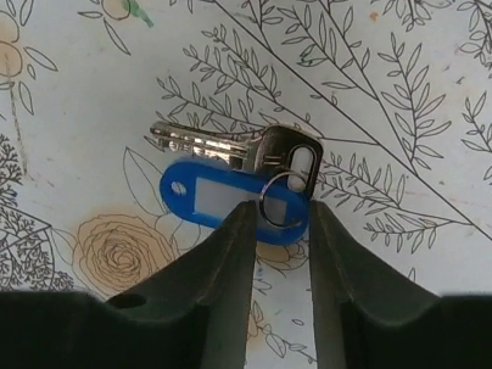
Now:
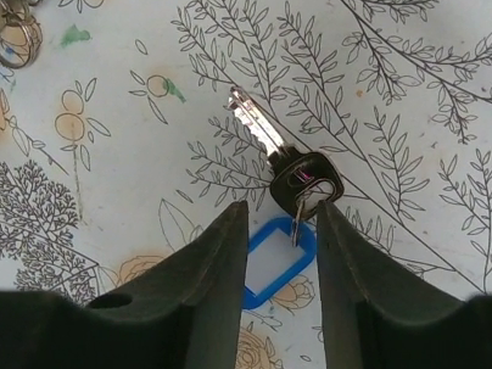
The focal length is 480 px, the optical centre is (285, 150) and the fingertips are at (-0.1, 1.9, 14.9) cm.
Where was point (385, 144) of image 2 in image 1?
[402, 79]
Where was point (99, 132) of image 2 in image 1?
[41, 65]
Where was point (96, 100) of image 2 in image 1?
[36, 24]
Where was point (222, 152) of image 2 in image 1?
[200, 90]
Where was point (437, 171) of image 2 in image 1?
[461, 111]
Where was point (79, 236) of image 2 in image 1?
[25, 194]
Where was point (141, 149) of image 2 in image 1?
[98, 86]
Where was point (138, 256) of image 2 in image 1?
[99, 215]
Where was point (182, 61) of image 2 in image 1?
out of view
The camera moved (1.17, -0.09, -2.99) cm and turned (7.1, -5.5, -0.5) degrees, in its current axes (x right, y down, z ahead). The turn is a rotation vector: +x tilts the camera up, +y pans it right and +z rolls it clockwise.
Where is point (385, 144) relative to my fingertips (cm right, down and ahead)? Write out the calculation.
In image 1: (402, 79)
Lens distortion: small
Without the rotation = (402, 79) rotated by (-7.1, 5.5, 0.5) degrees = (451, 139)
Parallax in x = 451 − 385 = 66 px
Pixels from centre = 451 − 285 = 166 px
Depth = (focal length × move right − pixels from centre × move ahead) ÷ parallax = (480 × 1.17 − 166 × (-2.99)) ÷ 66 = (561.6 − (-496.34)) ÷ 66 = 1057.94 ÷ 66 = 16.0 cm
Right of the camera = (x − centre x) × depth ÷ focal length = (385 − 285) × 16.0 ÷ 480 = 3.3 cm
Down from the camera = (y − centre y) × depth ÷ focal length = (144 − 150) × 16.0 ÷ 480 = -0.2 cm
Offset = (right, down, depth) − fingertips = (3.3, -0.2, 16.0) − (-0.1, 1.9, 14.9) = (3.4, -2.1, 1.1) cm
Between the fingers? no
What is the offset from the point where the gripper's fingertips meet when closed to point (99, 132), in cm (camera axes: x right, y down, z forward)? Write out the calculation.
In image 1: (41, 65)
Lens distortion: small
Without the rotation = (41, 65) rotated by (-7.1, 5.5, 0.5) degrees = (100, 126)
Parallax in y = 126 − 132 = -6 px, too small to triangulate
Depth by eye ≈ 18.2 cm
Right of the camera = (x − centre x) × depth ÷ focal length = (99 − 285) × 18.2 ÷ 480 = -7.1 cm
Down from the camera = (y − centre y) × depth ÷ focal length = (132 − 150) × 18.2 ÷ 480 = -0.7 cm
Offset = (right, down, depth) − fingertips = (-7.1, -0.7, 18.2) − (-0.1, 1.9, 14.9) = (-7.0, -2.6, 3.3) cm
Between the fingers? no
